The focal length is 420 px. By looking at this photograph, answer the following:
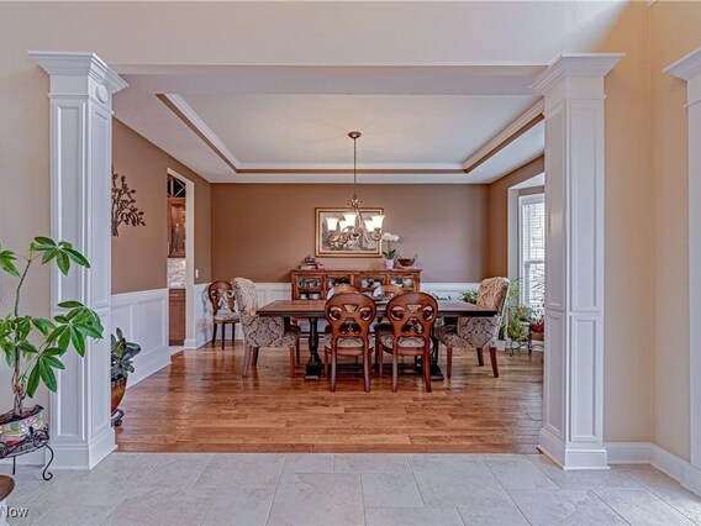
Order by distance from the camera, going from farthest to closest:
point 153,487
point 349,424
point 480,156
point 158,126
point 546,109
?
point 480,156
point 158,126
point 349,424
point 546,109
point 153,487

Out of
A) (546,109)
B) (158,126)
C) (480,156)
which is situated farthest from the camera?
(480,156)

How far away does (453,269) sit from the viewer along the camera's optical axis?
259 inches

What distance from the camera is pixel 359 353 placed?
3.90 metres

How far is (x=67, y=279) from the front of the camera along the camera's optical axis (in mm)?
2359

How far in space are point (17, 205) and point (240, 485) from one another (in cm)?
202

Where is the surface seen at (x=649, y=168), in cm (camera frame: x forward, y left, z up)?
(241, -175, 55)

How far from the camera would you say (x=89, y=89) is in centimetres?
239

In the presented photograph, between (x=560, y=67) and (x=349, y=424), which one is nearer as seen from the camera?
(x=560, y=67)

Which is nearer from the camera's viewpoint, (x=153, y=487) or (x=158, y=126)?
(x=153, y=487)

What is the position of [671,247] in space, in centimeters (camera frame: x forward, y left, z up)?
(228, -178, 9)

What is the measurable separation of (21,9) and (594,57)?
332 cm

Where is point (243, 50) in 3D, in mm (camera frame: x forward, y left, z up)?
(2486, 637, 1272)

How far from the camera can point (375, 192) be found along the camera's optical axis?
21.5ft

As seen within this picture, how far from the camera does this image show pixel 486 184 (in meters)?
6.54

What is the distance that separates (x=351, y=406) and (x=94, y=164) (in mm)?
2529

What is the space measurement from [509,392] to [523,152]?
8.86 ft

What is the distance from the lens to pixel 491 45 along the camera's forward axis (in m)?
2.48

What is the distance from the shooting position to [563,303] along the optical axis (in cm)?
241

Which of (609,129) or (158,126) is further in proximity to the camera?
(158,126)

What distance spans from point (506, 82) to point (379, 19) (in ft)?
2.95

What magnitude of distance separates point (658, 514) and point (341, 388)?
101 inches

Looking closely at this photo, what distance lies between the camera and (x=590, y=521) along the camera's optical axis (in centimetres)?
187
